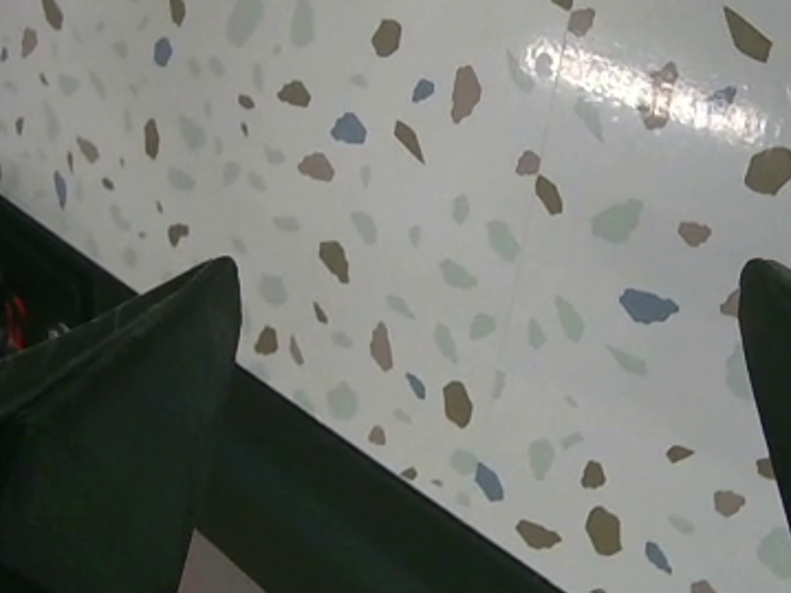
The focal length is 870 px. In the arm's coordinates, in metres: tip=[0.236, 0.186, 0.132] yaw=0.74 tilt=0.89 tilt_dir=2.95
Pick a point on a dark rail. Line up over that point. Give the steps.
Dark rail: at (347, 516)
Spot straight below the gripper: (748, 171)
Gap right in the picture ≈ -0.173 m
Gap up in the picture ≈ -0.176 m
Picture right, in the arm's axes = (cos(yaw), sin(yaw)) = (cos(0.74), sin(0.74)) = (0.738, 0.674)
Picture up, in the arm's axes = (-sin(yaw), cos(yaw)) = (-0.674, 0.738)
Move = gap right · picture right + gap up · picture up = -0.173 · (0.738, 0.674) + (-0.176) · (-0.674, 0.738) = (-0.009, -0.246) m
Target = tip + move = (0.236, 0.186) + (-0.009, -0.246) = (0.227, -0.060) m
Distance to move = √((-0.009)² + (-0.246)²) = 0.246 m
Already lined up (within 0.02 m)? 0.246 ≥ 0.02, so no
